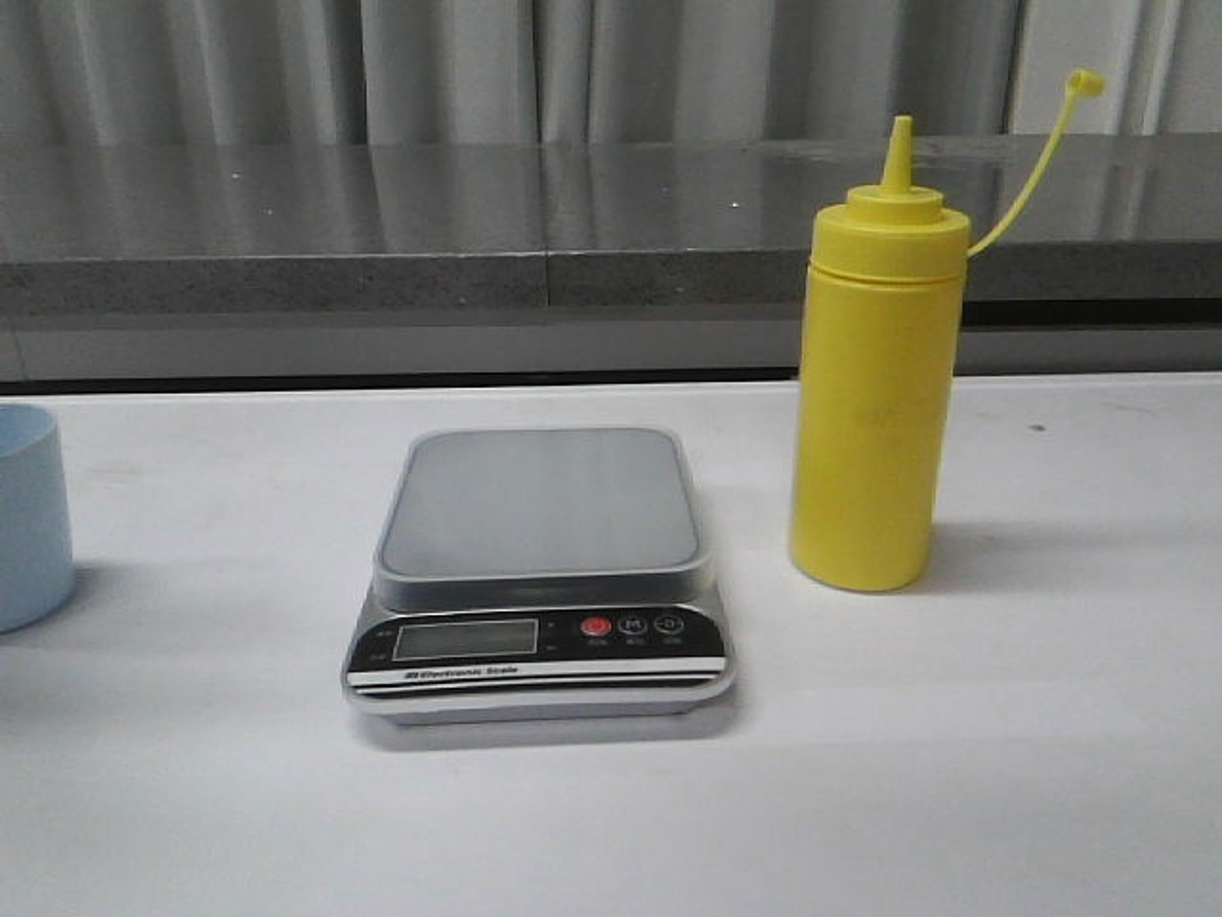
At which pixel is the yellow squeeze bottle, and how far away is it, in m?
(888, 268), 0.368 m
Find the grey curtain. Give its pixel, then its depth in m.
(75, 73), 1.263 m
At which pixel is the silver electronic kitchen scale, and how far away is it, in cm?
(543, 602), 37.8 cm
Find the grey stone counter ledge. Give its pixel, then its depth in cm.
(1119, 224), 121.8 cm
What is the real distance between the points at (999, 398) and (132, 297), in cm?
58.5
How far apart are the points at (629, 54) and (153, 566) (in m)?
0.942
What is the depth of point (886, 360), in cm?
38.0
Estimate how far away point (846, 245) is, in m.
0.376
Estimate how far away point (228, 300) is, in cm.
63.5
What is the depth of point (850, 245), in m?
0.374
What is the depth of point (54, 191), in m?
1.258
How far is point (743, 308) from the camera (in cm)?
65.9
